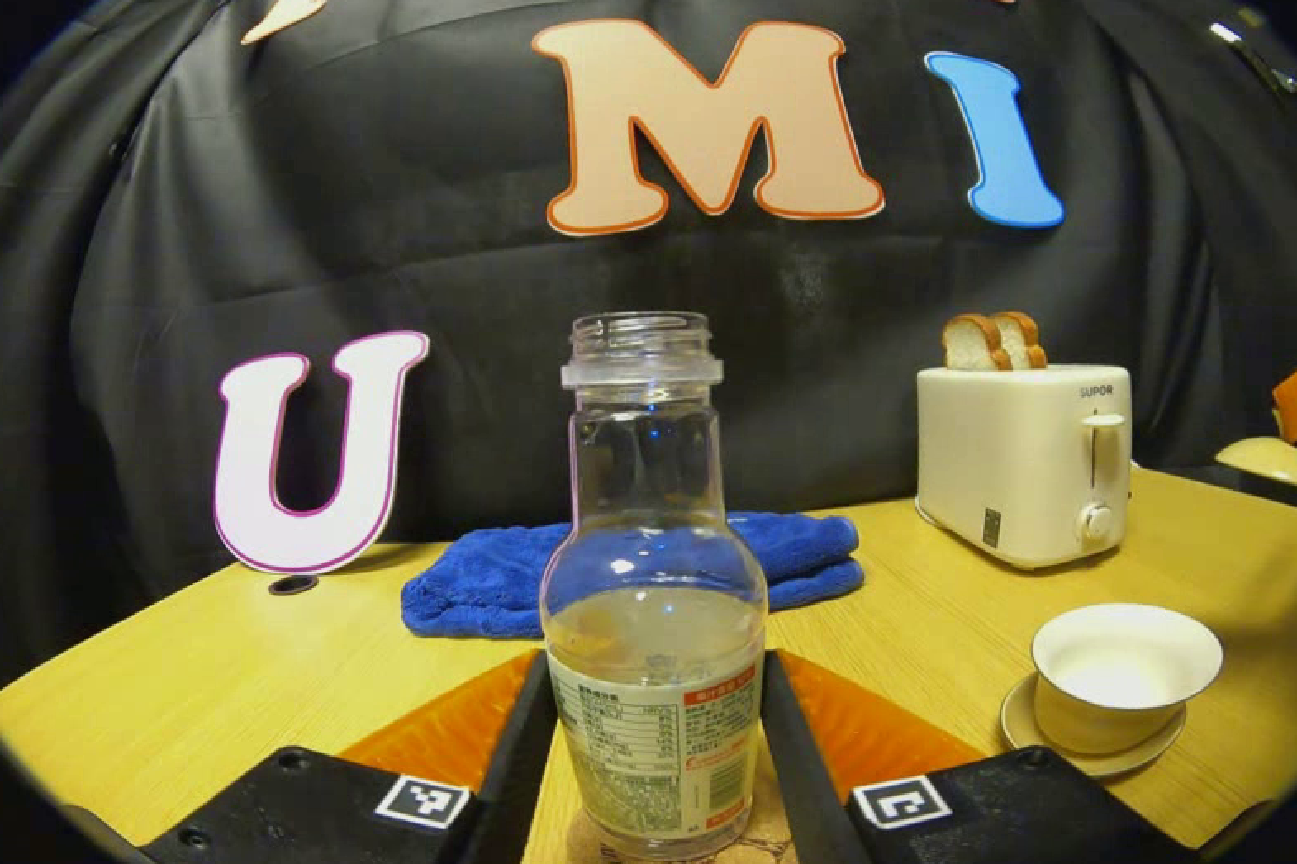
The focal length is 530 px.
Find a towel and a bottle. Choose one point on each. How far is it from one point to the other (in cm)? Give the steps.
Towel: at (470, 595), depth: about 33.2 cm
Bottle: at (653, 587), depth: about 10.7 cm
Gap across the image: about 15.9 cm
Depth gap = 33.2 - 10.7 = 22.5 cm
Straight-line distance = sqrt(gap across the image^2 + depth gap^2) = sqrt(15.9^2 + 22.5^2) = 27.6 cm
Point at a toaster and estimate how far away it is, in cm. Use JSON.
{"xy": [1028, 435], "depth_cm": 29.2}
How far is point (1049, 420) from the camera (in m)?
0.279
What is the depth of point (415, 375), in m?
0.504
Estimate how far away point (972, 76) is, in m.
0.421
